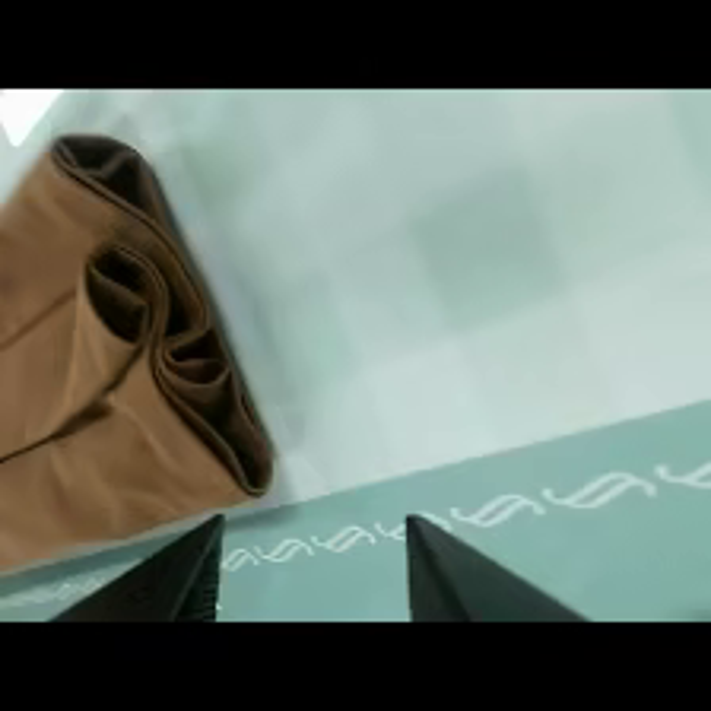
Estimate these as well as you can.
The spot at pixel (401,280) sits 25.3 cm from the camera.
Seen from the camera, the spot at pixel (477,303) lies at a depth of 23.9 cm.
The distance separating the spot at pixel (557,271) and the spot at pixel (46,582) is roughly 41.4 cm.
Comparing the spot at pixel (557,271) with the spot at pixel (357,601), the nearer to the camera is the spot at pixel (557,271).
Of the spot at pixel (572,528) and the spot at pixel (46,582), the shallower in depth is the spot at pixel (572,528).
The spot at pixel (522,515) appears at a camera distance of 25.2 cm.
